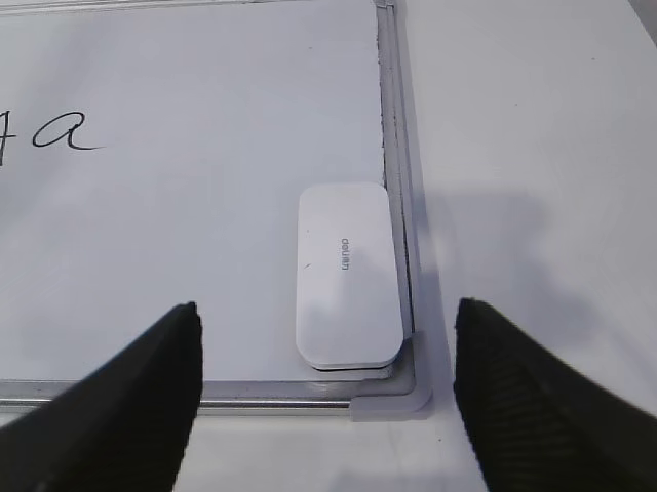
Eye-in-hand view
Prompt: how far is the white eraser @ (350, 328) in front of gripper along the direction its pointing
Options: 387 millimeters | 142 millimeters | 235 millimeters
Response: 142 millimeters

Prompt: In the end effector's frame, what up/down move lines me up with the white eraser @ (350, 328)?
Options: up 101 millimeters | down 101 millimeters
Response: down 101 millimeters

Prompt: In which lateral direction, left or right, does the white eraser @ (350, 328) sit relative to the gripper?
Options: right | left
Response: right

